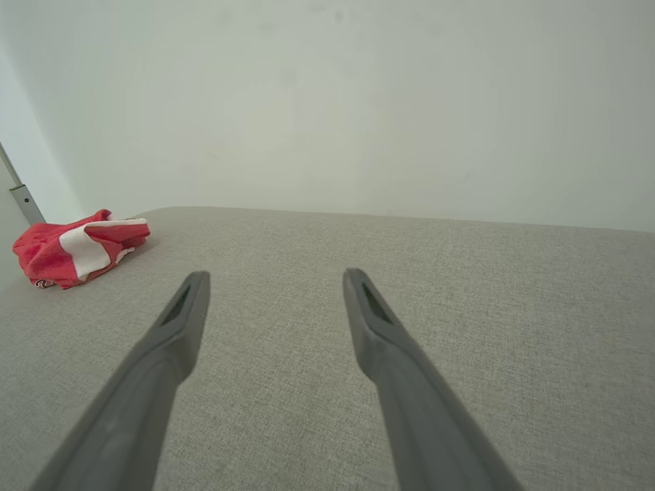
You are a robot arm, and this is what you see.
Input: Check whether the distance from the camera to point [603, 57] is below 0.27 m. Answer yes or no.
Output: no
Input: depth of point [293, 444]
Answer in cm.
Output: Around 17.2 cm.
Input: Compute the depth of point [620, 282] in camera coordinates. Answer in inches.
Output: Roughly 10.1 in.
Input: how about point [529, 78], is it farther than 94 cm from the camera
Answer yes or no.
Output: no
